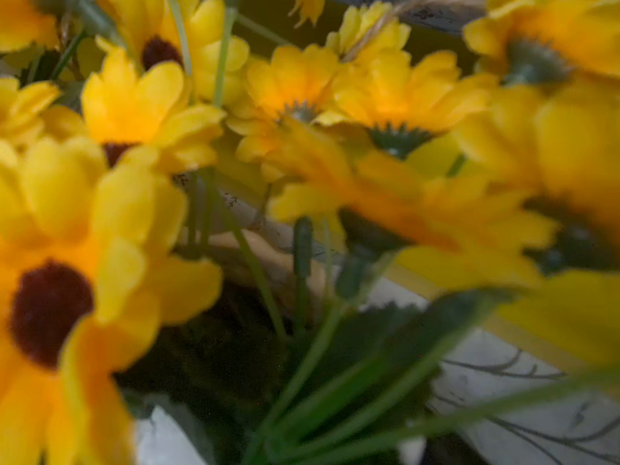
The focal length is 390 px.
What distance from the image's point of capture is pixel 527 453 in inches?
6.88

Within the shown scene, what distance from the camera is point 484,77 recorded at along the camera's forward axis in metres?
0.103

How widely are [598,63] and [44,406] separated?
11.8 cm

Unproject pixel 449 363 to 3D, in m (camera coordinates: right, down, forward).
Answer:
(0.054, 0.050, 0.188)

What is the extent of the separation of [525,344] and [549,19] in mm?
143

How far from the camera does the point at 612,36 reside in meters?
0.088

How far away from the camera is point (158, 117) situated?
7.6 centimetres

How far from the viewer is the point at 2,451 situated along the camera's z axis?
55 mm

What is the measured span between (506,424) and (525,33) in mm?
139

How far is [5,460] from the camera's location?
0.055 metres

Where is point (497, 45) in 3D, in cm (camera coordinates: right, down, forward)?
(4.0, -4.0, 9.9)

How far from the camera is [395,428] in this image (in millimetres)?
88

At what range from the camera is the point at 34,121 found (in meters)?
0.075

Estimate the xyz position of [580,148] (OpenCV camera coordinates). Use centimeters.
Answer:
(4.1, -1.3, 7.5)

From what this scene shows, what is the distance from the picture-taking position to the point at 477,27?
10.1 centimetres
